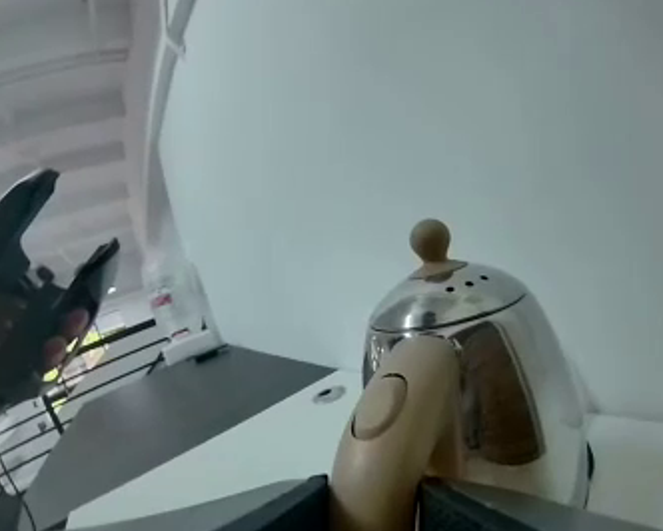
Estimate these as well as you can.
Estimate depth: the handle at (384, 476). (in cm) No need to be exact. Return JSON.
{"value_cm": 8}

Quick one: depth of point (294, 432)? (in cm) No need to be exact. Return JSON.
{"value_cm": 44}

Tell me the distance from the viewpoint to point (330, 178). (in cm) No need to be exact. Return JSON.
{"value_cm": 55}

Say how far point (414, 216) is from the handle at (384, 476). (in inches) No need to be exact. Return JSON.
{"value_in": 15}

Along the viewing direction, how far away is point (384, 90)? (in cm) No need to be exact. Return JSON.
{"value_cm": 41}

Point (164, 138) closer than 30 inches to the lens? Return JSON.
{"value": false}

